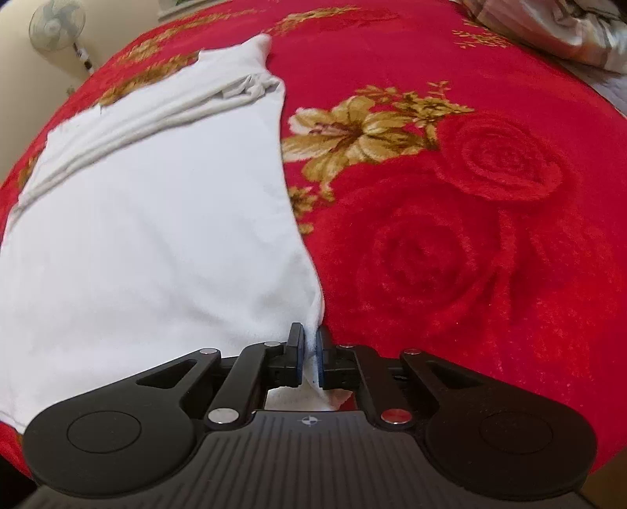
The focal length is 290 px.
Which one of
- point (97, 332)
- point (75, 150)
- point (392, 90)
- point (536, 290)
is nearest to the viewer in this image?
point (536, 290)

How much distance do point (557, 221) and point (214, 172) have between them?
0.289 metres

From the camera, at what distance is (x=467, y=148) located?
221 millimetres

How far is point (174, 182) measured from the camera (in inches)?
9.28

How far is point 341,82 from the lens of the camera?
0.302m

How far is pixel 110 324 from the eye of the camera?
0.178 m

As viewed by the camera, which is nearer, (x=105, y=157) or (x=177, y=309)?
(x=177, y=309)

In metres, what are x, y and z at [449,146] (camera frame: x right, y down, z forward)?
(0.123, -0.102, 0.225)

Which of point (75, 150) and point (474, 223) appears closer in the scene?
point (474, 223)

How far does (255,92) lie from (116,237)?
0.692 ft

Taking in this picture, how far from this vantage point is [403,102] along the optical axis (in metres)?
0.268

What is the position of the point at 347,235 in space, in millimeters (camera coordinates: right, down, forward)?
(24, -18, 192)

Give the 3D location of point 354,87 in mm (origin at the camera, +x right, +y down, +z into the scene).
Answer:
(50, -200, 291)

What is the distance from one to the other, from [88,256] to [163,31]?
4.012ft

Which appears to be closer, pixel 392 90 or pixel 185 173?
pixel 185 173

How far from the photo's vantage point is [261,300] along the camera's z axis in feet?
0.558

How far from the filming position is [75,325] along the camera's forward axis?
0.593ft

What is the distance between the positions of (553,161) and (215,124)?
1.152 feet

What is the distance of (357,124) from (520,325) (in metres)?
0.215

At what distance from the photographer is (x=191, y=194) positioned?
22.4 centimetres

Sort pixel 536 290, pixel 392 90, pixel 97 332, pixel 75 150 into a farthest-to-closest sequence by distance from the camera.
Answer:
pixel 75 150 > pixel 392 90 > pixel 97 332 > pixel 536 290

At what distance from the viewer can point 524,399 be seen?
5.3cm

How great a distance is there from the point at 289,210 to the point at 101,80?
957 mm
